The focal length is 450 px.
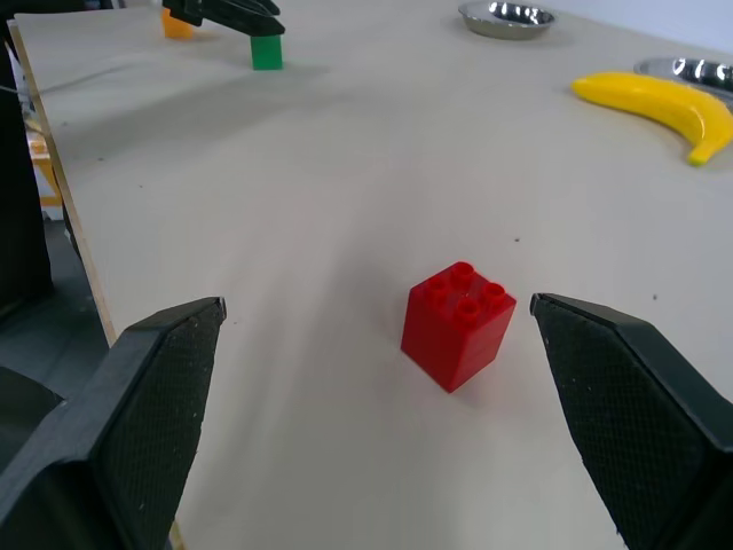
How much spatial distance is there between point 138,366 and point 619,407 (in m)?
0.075

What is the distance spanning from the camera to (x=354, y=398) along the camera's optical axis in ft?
0.617

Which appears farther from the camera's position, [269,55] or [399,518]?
[269,55]

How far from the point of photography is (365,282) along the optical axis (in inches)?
9.48

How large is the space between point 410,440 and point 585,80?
1.402ft

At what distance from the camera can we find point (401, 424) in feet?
0.589

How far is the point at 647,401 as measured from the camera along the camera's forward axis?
65 mm

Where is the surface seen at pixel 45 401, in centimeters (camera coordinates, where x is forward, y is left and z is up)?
(44.2, 31.0, -12.8)

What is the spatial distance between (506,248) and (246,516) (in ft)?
0.639

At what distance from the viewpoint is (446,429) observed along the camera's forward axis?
0.179m

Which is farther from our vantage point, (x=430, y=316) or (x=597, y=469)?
(x=430, y=316)

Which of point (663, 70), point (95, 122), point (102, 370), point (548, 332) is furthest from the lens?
point (663, 70)

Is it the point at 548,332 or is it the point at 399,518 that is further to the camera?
the point at 399,518

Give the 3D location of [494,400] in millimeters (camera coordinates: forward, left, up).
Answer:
(189, -57, -54)

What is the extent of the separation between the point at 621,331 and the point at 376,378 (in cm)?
13.2

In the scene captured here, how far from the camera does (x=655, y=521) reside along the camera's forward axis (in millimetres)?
64

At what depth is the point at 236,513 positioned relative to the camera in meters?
0.152

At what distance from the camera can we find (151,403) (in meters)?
0.067

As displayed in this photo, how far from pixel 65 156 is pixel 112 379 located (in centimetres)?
33.7

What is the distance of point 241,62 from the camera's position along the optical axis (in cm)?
50.1

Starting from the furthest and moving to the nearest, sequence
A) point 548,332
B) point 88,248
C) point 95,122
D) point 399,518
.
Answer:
1. point 95,122
2. point 88,248
3. point 399,518
4. point 548,332

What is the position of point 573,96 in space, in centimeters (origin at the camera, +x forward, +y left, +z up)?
(46.2, -22.1, 18.1)

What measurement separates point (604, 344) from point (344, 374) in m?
0.134
